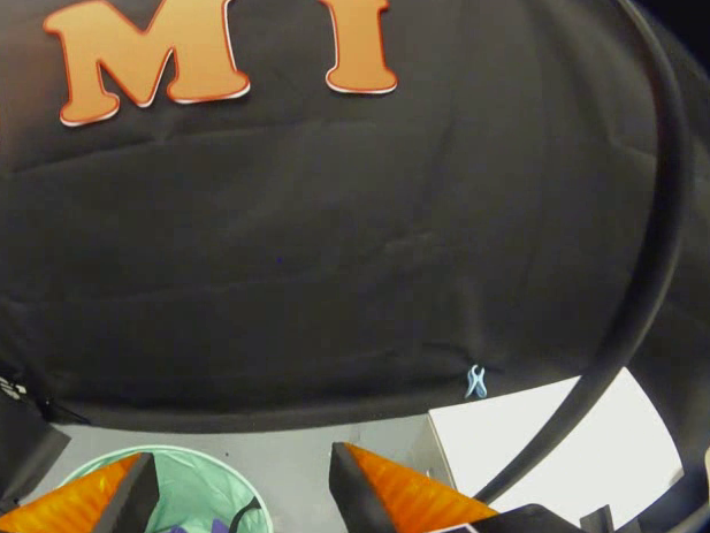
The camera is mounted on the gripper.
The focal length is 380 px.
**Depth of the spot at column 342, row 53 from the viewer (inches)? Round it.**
24 inches

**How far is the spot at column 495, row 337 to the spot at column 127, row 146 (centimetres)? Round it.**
111 centimetres

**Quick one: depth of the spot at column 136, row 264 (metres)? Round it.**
0.66 metres

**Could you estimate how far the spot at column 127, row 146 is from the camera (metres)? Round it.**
0.55 metres

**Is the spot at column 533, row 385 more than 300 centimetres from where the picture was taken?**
no

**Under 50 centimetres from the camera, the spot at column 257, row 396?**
no

